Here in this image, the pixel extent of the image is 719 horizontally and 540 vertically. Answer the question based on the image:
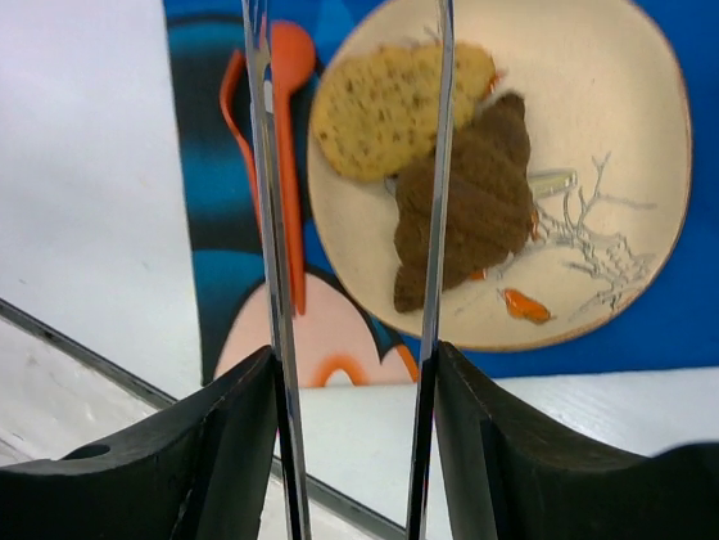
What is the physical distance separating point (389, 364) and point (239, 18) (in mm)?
229

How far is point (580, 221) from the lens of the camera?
0.270m

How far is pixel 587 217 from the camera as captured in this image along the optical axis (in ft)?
0.883

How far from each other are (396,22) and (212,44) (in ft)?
0.389

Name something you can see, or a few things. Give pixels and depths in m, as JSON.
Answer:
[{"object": "desk", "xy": [66, 130], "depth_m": 0.353}, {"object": "round seeded slice", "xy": [379, 104], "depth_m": 0.269}, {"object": "plate", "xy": [616, 130], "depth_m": 0.260}]

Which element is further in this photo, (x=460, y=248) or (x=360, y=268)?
(x=360, y=268)

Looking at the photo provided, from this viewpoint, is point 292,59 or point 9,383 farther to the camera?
point 9,383

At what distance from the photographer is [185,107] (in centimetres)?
32.7

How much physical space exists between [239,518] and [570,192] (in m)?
0.239

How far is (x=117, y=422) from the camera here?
35.9cm

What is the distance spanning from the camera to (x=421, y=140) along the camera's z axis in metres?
0.266

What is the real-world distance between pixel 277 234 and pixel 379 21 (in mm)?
133

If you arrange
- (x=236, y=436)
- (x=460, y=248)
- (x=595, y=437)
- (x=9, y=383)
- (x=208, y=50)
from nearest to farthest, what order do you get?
(x=236, y=436) < (x=460, y=248) < (x=595, y=437) < (x=208, y=50) < (x=9, y=383)

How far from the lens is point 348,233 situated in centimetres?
29.2

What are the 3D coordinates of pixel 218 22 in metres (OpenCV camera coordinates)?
(-0.086, -0.151, 0.317)

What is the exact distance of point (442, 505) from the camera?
1.017ft

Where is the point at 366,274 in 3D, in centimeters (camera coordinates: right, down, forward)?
(0.4, 0.3, 29.0)

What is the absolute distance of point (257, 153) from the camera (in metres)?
0.311
